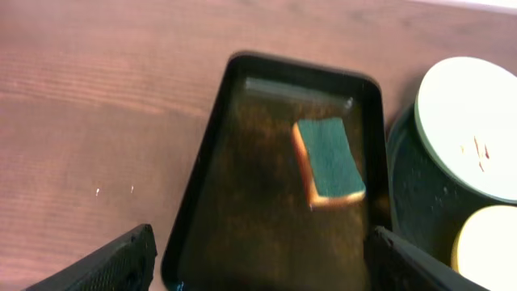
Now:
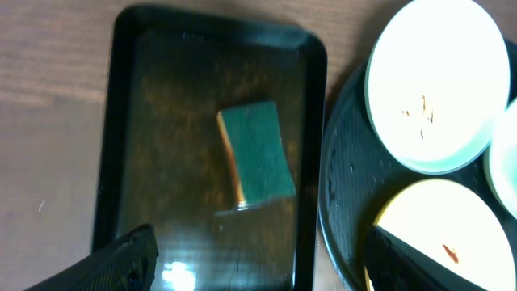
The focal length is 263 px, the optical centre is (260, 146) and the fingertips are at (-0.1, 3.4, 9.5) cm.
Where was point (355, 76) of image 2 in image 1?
[403, 115]
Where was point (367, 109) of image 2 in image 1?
[422, 135]
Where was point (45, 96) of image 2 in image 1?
[163, 108]
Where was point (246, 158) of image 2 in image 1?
[318, 157]
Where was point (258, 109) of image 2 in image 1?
[328, 122]
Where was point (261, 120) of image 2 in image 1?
[330, 131]
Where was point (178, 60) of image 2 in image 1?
[263, 94]
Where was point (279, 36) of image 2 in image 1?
[341, 84]
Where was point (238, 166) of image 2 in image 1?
[312, 164]
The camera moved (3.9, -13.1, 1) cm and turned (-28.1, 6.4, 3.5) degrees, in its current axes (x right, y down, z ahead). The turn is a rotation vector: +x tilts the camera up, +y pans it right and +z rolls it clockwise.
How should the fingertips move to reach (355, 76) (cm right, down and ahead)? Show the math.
Same point in image 1: (403, 115)
Lens distortion: small
Without the rotation = (403, 115) rotated by (28.1, -6.4, -3.5) degrees = (385, -40)
Disparity in y = -40 - 76 = -116 px
Pixels from centre = -40 - 146 = -186 px
Depth = (focal length * move down - pixels from centre * move ahead) / disparity = (263 * (-13.1) - (-186) * 1) / (-116) = (-3445.3 - (-186)) / (-116) = -3259.3 / (-116) = 28.1 cm
Right of the camera = (x - centre x) * depth / focal length = (355 - 260) * 28.1 / 263 = 10.2 cm
Down from the camera = (y - centre y) * depth / focal length = (76 - 146) * 28.1 / 263 = -7.5 cm
From the fingertips = (right, down, depth) - fingertips = (10.2, -7.5, 28.1) - (-0.1, 3.4, 9.5) = (10.3, -10.9, 18.6) cm
Between the fingers? no
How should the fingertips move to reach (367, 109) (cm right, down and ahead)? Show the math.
Same point in image 1: (422, 135)
Lens distortion: small
Without the rotation = (422, 135) rotated by (28.1, -6.4, -3.5) degrees = (401, -14)
Disparity in y = -14 - 109 = -123 px
Pixels from centre = -14 - 146 = -160 px
Depth = (focal length * move down - pixels from centre * move ahead) / disparity = (263 * (-13.1) - (-160) * 1) / (-123) = (-3445.3 - (-160)) / (-123) = -3285.3 / (-123) = 26.7 cm
Right of the camera = (x - centre x) * depth / focal length = (367 - 260) * 26.7 / 263 = 10.9 cm
Down from the camera = (y - centre y) * depth / focal length = (109 - 146) * 26.7 / 263 = -3.8 cm
From the fingertips = (right, down, depth) - fingertips = (10.9, -3.8, 26.7) - (-0.1, 3.4, 9.5) = (11.0, -7.2, 17.2) cm
Between the fingers? no
